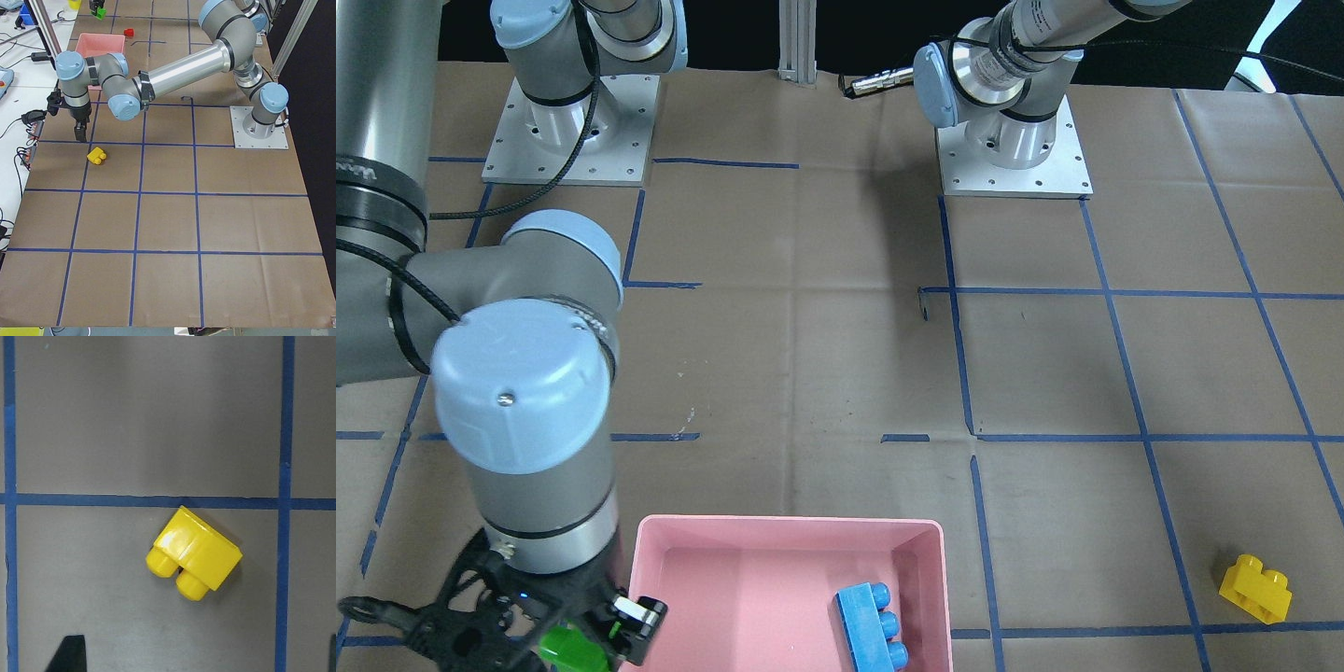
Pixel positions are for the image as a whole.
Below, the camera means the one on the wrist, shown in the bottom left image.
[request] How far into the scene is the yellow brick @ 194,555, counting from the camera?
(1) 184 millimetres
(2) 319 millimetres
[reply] 2
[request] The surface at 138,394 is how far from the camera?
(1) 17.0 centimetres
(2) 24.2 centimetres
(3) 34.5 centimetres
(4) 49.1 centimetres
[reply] 3
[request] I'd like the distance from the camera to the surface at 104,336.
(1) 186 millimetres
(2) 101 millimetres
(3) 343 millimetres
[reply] 3
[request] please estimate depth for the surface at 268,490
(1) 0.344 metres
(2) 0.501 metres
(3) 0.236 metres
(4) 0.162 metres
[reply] 1
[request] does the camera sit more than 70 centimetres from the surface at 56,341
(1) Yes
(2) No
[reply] 2
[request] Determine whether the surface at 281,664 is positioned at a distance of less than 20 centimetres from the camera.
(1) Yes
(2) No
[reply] 2
